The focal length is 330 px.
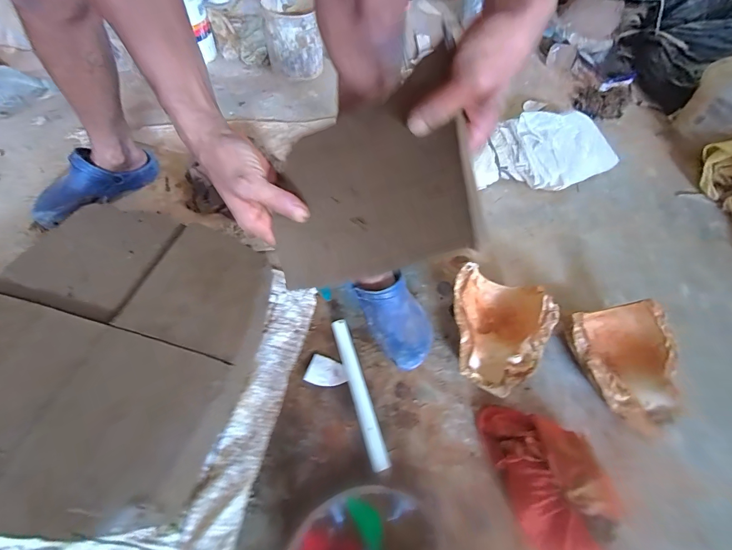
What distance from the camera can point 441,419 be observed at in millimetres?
602

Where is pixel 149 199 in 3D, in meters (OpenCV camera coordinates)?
(-0.511, -0.178, 0.790)

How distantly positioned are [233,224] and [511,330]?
2.111 ft

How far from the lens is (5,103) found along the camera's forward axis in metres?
0.89

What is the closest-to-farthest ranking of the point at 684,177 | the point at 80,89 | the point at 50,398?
1. the point at 50,398
2. the point at 80,89
3. the point at 684,177

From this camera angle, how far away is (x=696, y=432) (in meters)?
0.61

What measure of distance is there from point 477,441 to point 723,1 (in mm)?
1948

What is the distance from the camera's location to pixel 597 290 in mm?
766

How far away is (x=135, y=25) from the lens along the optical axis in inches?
10.70

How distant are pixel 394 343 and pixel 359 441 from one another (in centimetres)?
17.8

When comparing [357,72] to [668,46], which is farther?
[668,46]

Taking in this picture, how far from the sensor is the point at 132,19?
270 millimetres

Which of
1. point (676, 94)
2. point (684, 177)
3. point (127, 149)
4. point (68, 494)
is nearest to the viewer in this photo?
point (68, 494)

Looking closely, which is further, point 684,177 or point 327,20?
point 684,177

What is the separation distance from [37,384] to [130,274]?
17.6cm

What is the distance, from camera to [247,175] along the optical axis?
305 mm

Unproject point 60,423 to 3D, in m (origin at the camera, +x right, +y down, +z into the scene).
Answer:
(-0.359, 0.174, 0.392)

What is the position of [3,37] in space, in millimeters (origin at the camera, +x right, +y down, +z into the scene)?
(-944, -620, 870)

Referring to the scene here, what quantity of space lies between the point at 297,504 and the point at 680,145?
142.9cm

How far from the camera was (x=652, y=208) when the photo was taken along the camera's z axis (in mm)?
915

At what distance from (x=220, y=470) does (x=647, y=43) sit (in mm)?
1740

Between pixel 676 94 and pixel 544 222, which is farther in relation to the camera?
pixel 676 94

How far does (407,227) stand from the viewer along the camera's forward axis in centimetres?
30.0
